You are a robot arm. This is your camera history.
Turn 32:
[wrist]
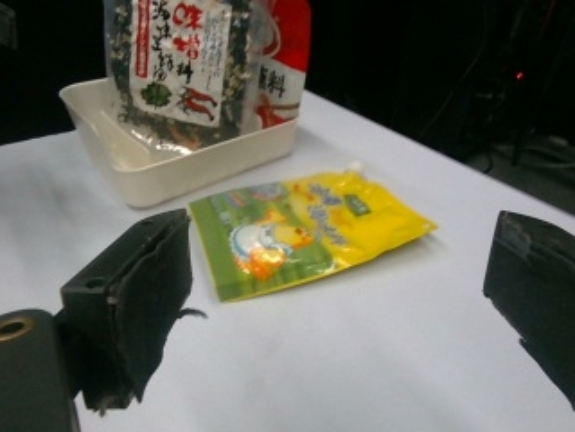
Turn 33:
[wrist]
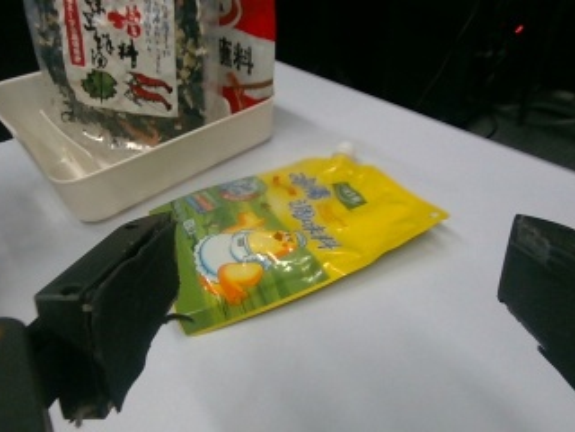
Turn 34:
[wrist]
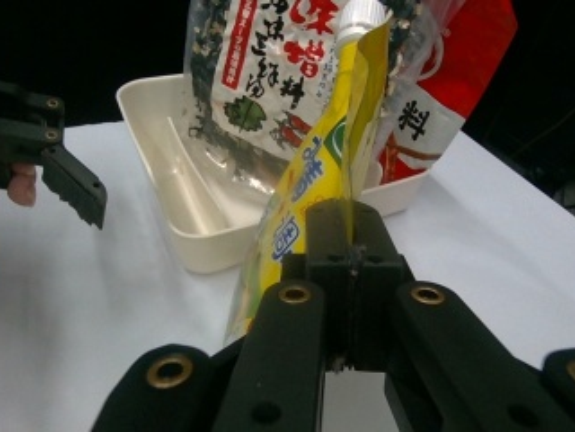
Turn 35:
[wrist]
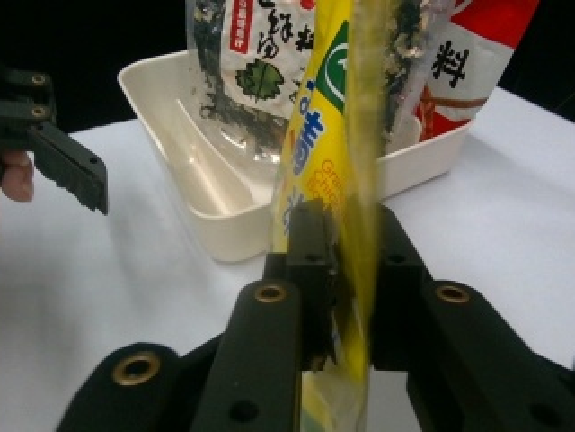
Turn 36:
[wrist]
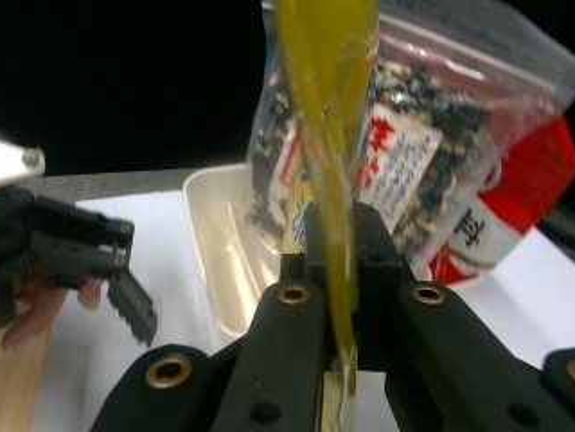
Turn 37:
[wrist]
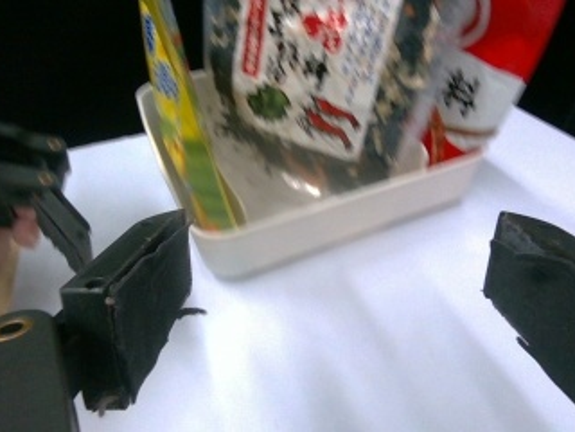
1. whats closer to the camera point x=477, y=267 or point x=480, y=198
point x=477, y=267
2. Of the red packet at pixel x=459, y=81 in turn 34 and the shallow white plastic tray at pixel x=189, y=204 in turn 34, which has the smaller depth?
red packet
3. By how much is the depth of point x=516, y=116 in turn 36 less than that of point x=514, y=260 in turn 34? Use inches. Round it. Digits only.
5
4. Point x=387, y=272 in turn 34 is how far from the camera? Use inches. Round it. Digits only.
3
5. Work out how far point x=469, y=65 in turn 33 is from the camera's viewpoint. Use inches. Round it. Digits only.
57
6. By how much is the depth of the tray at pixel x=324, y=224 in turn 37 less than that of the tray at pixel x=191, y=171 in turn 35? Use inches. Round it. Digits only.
3
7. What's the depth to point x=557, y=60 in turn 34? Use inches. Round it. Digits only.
45
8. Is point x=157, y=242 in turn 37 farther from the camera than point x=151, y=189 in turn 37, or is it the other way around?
point x=151, y=189 in turn 37
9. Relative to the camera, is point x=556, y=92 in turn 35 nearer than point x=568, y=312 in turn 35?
no
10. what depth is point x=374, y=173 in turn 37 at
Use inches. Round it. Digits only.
10
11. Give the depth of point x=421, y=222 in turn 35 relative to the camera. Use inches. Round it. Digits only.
11
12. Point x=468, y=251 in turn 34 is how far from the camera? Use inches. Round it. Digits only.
13
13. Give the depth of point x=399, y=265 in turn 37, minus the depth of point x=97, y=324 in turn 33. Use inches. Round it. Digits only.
8
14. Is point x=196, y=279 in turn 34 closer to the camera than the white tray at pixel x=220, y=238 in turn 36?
yes
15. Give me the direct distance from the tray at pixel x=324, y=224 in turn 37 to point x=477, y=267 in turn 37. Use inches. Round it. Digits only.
4
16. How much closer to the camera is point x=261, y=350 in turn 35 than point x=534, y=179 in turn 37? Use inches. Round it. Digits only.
11
